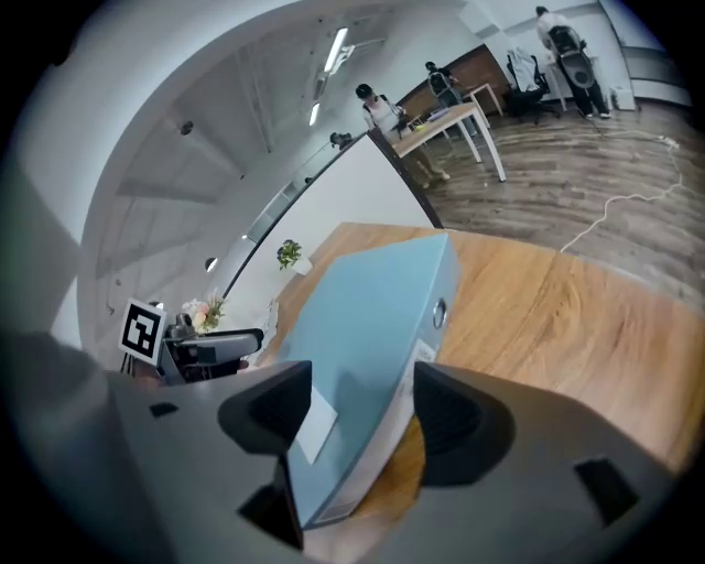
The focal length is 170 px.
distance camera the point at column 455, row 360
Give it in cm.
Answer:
13.4
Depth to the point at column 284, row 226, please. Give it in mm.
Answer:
710
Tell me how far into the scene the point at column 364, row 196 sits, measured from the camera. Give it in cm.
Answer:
79.6
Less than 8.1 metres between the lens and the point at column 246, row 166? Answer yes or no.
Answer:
yes
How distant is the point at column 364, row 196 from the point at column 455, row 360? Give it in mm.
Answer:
833
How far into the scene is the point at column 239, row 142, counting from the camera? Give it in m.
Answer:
2.909
